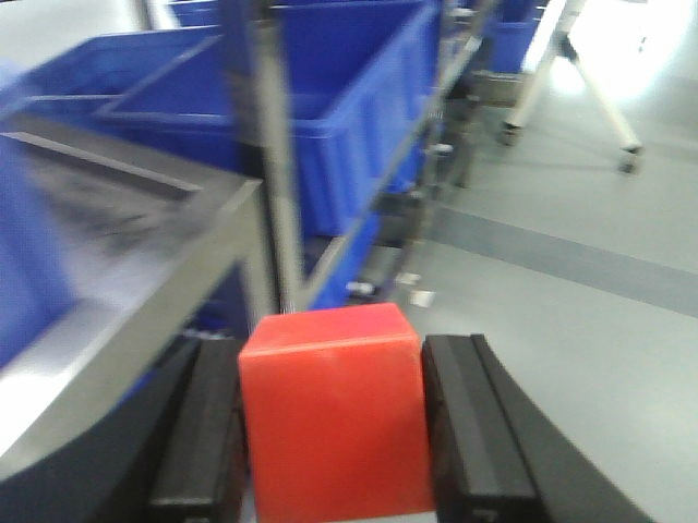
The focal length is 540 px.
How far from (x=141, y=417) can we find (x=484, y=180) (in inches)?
78.08

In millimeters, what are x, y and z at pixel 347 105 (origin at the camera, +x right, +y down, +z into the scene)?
(13, -165, 665)

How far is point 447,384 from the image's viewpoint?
3.73 inches

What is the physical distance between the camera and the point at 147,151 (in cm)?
53.4

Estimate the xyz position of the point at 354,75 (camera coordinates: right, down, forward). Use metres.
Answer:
(0.034, -0.312, 1.032)

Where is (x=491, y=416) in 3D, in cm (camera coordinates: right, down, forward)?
(2.5, 2.8, 8.6)

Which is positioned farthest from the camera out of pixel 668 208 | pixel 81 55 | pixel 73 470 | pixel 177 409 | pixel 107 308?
pixel 668 208

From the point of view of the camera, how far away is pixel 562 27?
72.22 inches

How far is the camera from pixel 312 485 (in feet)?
0.340

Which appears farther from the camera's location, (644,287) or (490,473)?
(644,287)

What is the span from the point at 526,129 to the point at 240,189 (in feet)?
6.544

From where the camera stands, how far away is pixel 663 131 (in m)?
2.243

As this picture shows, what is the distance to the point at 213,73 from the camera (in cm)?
94.3

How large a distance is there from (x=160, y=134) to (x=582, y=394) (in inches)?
44.77

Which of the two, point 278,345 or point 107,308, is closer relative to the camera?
point 278,345

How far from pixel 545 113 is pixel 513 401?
246.7cm

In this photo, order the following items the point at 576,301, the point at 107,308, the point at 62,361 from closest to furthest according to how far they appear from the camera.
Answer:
the point at 62,361 < the point at 107,308 < the point at 576,301

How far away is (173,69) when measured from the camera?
873 millimetres

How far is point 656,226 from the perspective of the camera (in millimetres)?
1787

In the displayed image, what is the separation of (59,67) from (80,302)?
101.9cm

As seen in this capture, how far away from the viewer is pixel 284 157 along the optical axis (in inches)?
21.08

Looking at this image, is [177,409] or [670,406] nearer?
[177,409]

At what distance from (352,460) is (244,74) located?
0.416 meters
